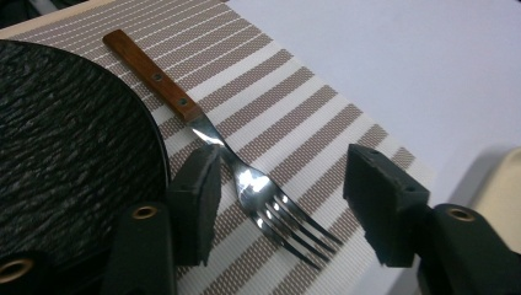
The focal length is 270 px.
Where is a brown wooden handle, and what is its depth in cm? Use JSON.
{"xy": [118, 41], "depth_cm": 18.3}
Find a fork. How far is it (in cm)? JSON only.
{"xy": [279, 218], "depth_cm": 14.6}
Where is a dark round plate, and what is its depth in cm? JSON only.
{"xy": [84, 162], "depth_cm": 13.5}
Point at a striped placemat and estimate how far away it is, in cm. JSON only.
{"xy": [290, 124], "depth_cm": 17.8}
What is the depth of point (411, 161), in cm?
17.5
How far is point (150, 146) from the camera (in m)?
0.132
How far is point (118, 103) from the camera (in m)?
0.144
